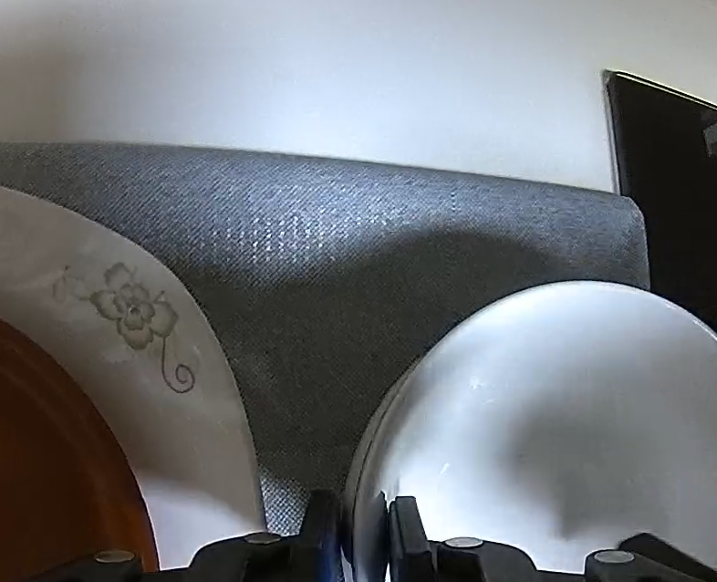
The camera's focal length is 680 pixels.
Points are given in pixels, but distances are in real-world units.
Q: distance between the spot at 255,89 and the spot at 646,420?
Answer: roughly 0.164m
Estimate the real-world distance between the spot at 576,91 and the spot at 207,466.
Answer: Straight line: 0.210m.
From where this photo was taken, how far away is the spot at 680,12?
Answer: The depth is 0.306m.
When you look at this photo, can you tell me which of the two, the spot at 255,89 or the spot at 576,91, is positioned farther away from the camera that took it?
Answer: The farther one is the spot at 576,91.
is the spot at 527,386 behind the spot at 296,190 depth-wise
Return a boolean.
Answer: false
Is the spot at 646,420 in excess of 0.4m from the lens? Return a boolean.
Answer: false
